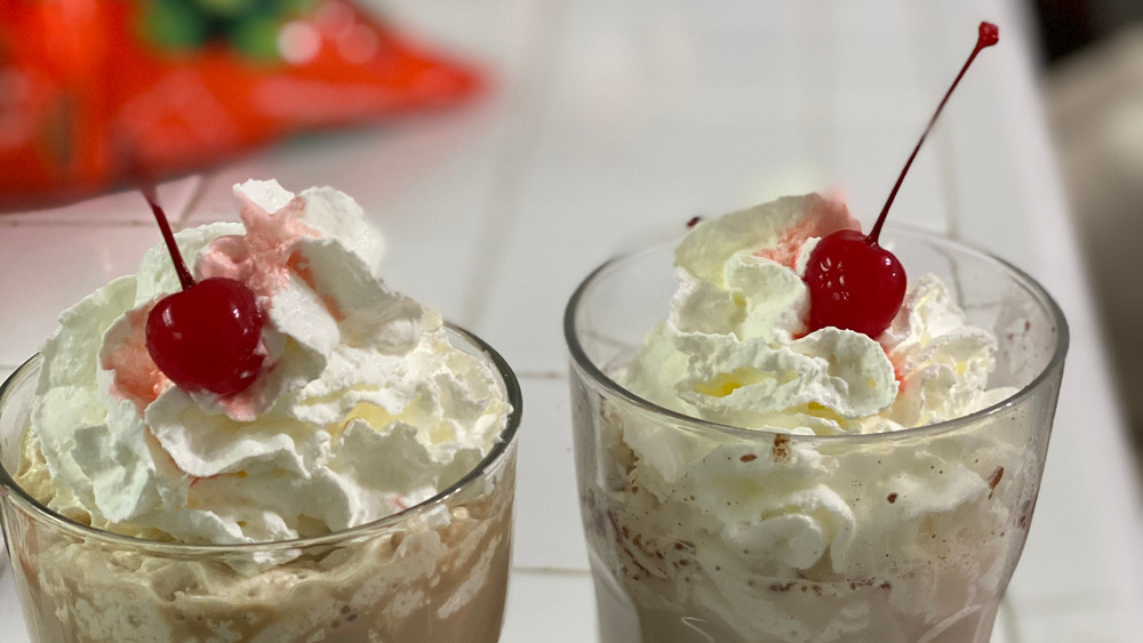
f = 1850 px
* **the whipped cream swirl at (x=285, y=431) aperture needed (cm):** 7.6
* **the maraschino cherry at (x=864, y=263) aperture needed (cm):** 1.6
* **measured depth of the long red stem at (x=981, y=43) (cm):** 34.1
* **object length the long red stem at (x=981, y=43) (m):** 0.046
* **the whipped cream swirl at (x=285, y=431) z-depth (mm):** 307
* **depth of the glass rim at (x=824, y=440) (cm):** 31.2
